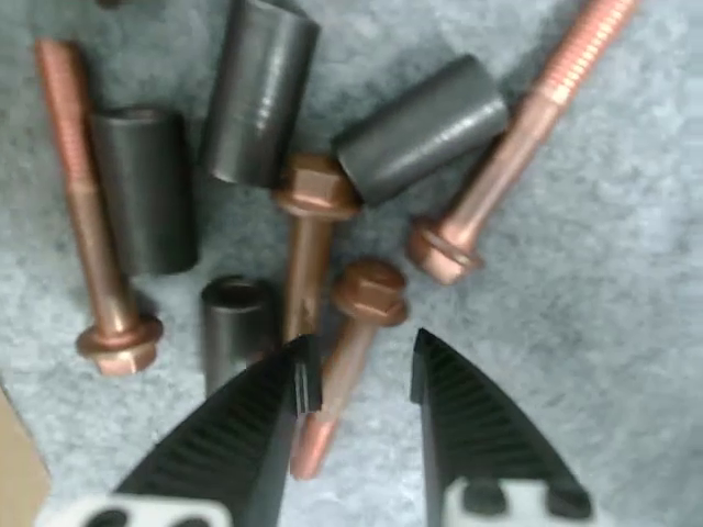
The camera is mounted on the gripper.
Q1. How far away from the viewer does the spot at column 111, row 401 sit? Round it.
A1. It's roughly 0.15 m from the lens.

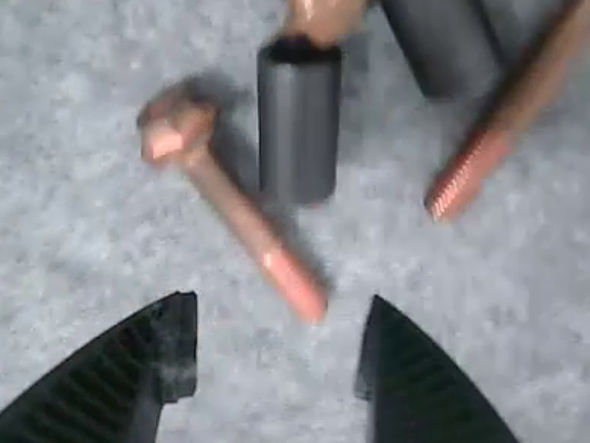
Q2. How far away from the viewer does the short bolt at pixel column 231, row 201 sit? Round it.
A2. It's roughly 0.16 m from the lens.

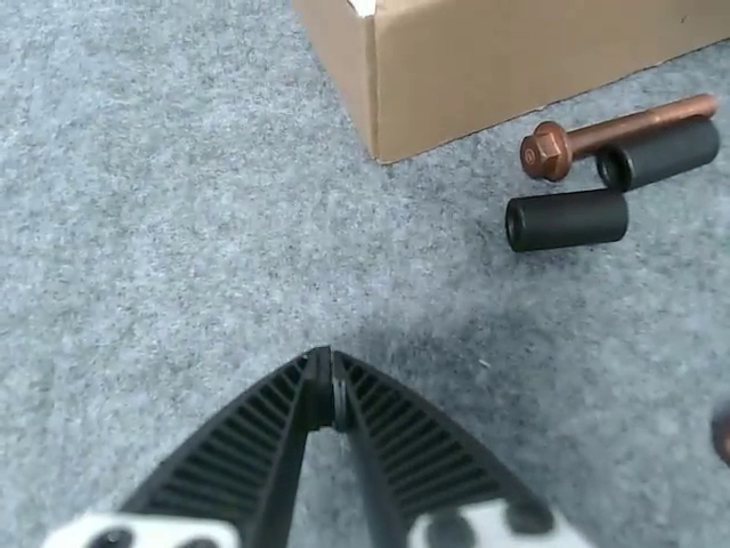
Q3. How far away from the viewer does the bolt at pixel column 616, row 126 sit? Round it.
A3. It's roughly 0.18 m from the lens.

